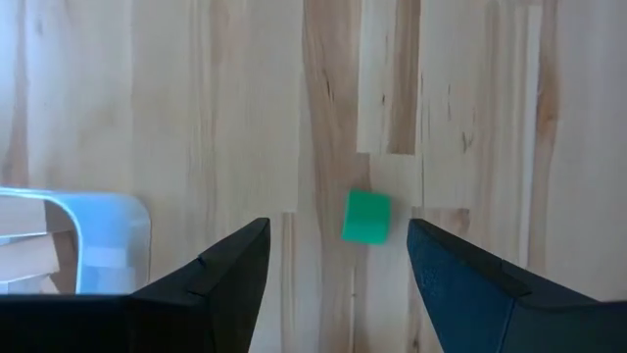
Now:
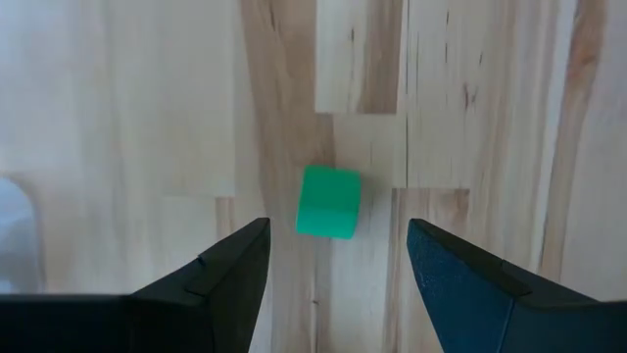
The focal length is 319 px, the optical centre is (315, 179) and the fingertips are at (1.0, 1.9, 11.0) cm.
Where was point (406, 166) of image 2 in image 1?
[422, 191]
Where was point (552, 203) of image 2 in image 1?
[532, 219]
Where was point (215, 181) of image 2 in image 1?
[281, 200]
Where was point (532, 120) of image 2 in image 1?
[513, 159]
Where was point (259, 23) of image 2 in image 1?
[318, 90]
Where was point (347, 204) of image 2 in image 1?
[380, 219]
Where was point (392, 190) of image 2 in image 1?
[412, 209]
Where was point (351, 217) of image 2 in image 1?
[383, 228]
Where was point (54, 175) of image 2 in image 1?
[166, 194]
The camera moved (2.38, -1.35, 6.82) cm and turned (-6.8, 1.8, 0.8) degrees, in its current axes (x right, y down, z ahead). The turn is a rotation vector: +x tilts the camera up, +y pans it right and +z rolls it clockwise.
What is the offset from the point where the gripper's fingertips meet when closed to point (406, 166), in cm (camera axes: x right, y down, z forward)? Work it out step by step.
Same point in image 1: (422, 191)
Lens distortion: small
Corrected for the turn = (422, 191) rotated by (6.8, -1.8, -0.8) degrees = (411, 152)
Parallax in y = 152 - 166 = -14 px
Pixels from centre = 152 - 179 = -27 px
Depth = (focal length * move down - pixels from centre * move ahead) / parallax = (319 * (-1.35) - (-27) * 6.82) / (-14) = (-430.65 - (-184.14)) / (-14) = -246.51 / (-14) = 17.6 cm
Right of the camera = (x - centre x) * depth / focal length = (406 - 315) * 17.6 / 319 = 5.0 cm
Down from the camera = (y - centre y) * depth / focal length = (166 - 179) * 17.6 / 319 = -0.7 cm
From the fingertips = (right, down, depth) - fingertips = (5.0, -0.7, 17.6) - (1.0, 1.9, 11.0) = (4.0, -2.6, 6.6) cm
Between the fingers? no
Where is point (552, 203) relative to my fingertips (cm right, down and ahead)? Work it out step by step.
Same point in image 1: (532, 219)
Lens distortion: small
Corrected for the turn = (532, 219) rotated by (6.8, -1.8, -0.8) degrees = (516, 178)
Parallax in x = 516 - 552 = -36 px
Pixels from centre = 516 - 315 = 201 px
Depth = (focal length * move right - pixels from centre * move ahead) / parallax = (319 * 2.38 - 201 * 6.82) / (-36) = (759.22 - 1370.82) / (-36) = -611.6 / (-36) = 17.0 cm
Right of the camera: about 12.8 cm
Down from the camera: about 1.3 cm
From the fingertips = (right, down, depth) - fingertips = (12.8, 1.3, 17.0) - (1.0, 1.9, 11.0) = (11.8, -0.6, 6.0) cm
Between the fingers? no
